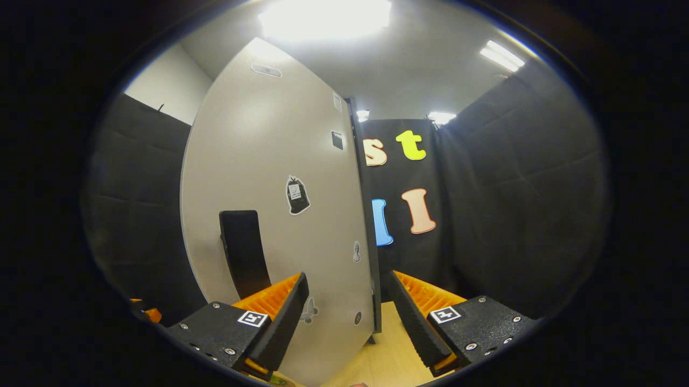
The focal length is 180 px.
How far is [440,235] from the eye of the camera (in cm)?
93.2

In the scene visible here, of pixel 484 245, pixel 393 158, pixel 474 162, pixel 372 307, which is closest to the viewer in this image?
pixel 372 307

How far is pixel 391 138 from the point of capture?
1159 mm

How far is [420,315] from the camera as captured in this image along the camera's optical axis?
0.221 feet

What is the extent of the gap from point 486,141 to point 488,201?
15.89 inches

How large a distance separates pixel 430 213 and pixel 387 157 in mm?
503

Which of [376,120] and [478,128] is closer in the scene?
[478,128]

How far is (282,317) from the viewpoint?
70 millimetres

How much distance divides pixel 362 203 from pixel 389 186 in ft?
2.278

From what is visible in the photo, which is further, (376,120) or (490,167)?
(376,120)

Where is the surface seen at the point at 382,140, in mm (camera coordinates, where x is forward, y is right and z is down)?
(1154, 265, -463)

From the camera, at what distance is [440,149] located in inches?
43.32

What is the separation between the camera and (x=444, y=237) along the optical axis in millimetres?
927

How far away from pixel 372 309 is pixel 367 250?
19.8cm

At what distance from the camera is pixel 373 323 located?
36.3 cm

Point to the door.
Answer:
(269,204)

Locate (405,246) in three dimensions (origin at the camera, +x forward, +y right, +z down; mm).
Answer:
(931, 348, 324)

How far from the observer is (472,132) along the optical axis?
809 millimetres
